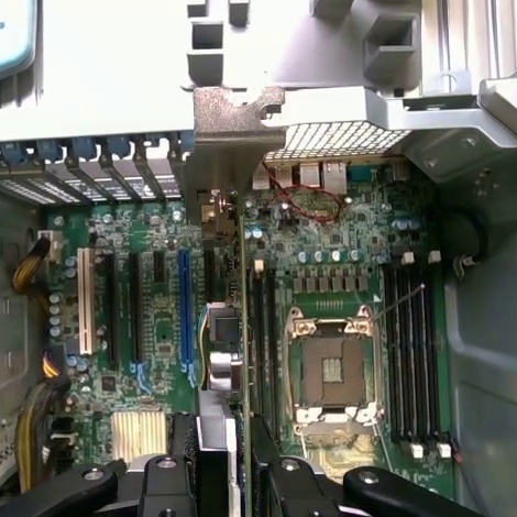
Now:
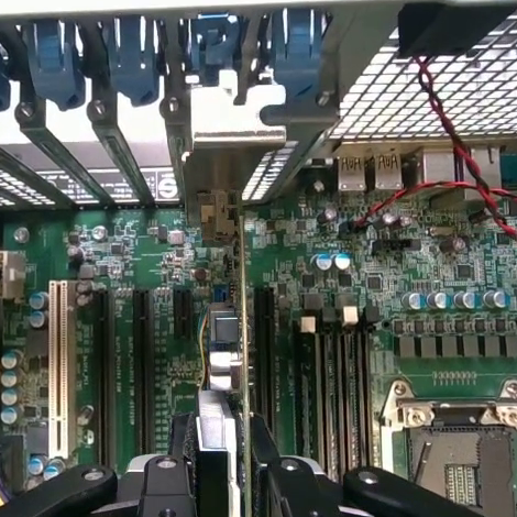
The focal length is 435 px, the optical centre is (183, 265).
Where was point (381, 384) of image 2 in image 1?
[283, 309]
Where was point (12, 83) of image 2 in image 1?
[62, 148]
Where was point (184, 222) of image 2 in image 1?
[161, 211]
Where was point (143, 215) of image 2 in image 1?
[134, 207]
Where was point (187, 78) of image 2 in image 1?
[145, 144]
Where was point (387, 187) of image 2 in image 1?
[283, 186]
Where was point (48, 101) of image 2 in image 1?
[80, 156]
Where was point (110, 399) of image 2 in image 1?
[116, 321]
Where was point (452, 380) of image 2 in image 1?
[328, 306]
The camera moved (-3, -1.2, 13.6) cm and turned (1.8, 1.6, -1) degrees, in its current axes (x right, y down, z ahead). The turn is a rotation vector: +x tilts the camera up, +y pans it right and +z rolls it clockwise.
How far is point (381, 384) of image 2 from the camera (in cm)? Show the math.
Same point in image 1: (283, 309)
Lens distortion: small
With the camera's turn undone = (283, 309) rotated by (-1.8, -1.6, 1) degrees = (270, 324)
Disparity in x = 270 - 381 = -111 px
Pixels from centre = 270 - 183 = 87 px
Depth = (focal length * move right - pixels from centre * move ahead) / disparity = (435 * (-3) - 87 * 13.6) / (-111) = (-1305 - 1183.2) / (-111) = -2488.2 / (-111) = 22.4 cm
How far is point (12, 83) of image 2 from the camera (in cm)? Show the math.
Same point in image 1: (62, 148)
Lens distortion: small
With the camera's turn undone = (62, 148) rotated by (-1.8, -1.6, 1) degrees = (52, 159)
Disparity in y = 159 - 83 = 76 px
Pixels from centre = 159 - 265 = -106 px
Depth = (focal length * move down - pixels from centre * move ahead) / disparity = (435 * (-1.2) - (-106) * 13.6) / 76 = (-522 - (-1441.6)) / 76 = 919.6 / 76 = 12.1 cm
